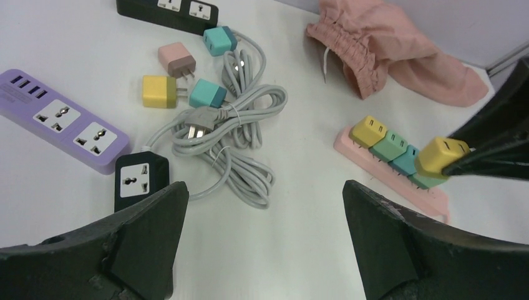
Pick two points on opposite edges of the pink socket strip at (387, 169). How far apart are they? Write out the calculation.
Actual span ~ 24.1 cm
Endpoints: (338, 134), (449, 213)
Span in the image = sqrt((449 - 338)**2 + (213 - 134)**2) = 136 px
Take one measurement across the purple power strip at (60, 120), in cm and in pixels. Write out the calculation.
Actual span ~ 5.4 cm
Endpoints: (48, 141), (72, 101)
Span in the image = sqrt((72 - 48)**2 + (141 - 101)**2) = 47 px
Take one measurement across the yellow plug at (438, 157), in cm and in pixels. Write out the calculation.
Actual span ~ 5.0 cm
Endpoints: (424, 175), (455, 139)
Span in the image = sqrt((455 - 424)**2 + (175 - 139)**2) = 48 px
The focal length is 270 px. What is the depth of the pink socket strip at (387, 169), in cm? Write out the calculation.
Distance from the camera = focal length * actual span / span in the image = 270 * 24.1 / 136 = 47.8 cm
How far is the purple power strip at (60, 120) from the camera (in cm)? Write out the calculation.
Distance from the camera = focal length * actual span / span in the image = 270 * 5.4 / 47 = 31.0 cm
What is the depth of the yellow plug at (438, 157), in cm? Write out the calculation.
Distance from the camera = focal length * actual span / span in the image = 270 * 5.0 / 48 = 28.1 cm
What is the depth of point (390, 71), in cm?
60.7
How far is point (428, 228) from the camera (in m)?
0.082
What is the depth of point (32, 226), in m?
0.283
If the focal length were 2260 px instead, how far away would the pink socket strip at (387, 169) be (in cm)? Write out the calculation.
Distance from the camera = focal length * actual span / span in the image = 2260 * 24.1 / 136 = 400.5 cm
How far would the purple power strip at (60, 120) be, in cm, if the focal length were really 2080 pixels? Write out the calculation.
Distance from the camera = focal length * actual span / span in the image = 2080 * 5.4 / 47 = 239.0 cm
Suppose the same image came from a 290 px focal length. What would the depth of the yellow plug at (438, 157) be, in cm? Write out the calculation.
Distance from the camera = focal length * actual span / span in the image = 290 * 5.0 / 48 = 30.2 cm
